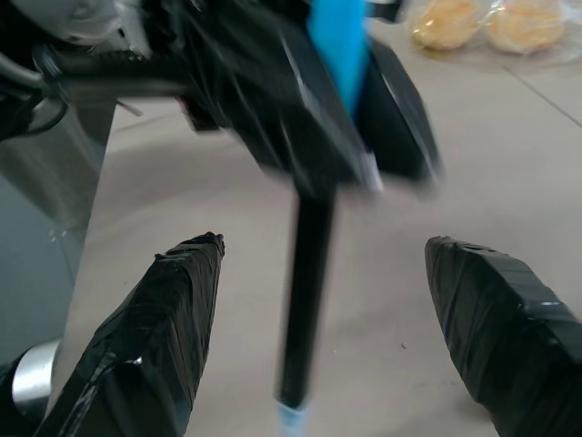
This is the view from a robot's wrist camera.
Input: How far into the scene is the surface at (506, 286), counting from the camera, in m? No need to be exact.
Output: 0.07 m
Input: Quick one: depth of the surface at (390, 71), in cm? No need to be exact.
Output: 7 cm
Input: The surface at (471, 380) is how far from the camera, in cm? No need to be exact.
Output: 7 cm
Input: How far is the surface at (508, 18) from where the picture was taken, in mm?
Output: 310 mm
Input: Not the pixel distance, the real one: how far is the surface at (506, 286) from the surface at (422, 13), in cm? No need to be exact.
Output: 36 cm
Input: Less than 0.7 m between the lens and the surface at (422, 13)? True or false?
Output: True
